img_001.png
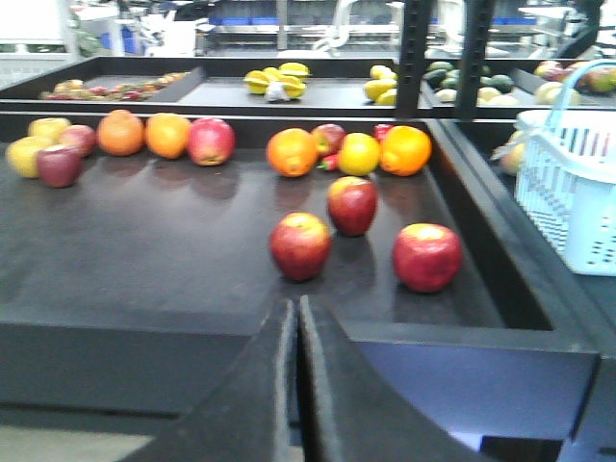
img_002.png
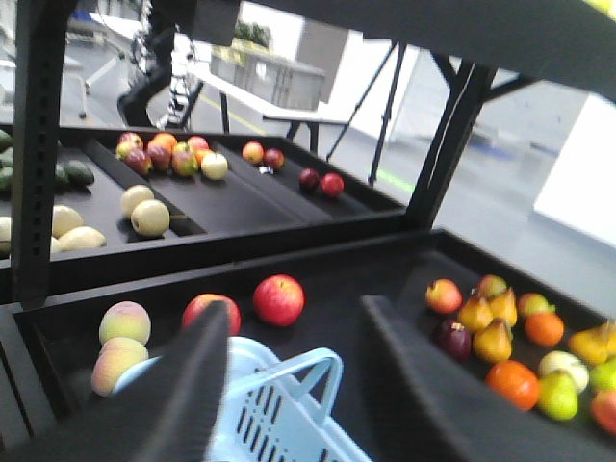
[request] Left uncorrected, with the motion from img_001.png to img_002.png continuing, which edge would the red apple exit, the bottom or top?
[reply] bottom
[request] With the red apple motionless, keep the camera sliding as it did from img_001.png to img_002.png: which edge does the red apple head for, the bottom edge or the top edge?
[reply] the bottom edge
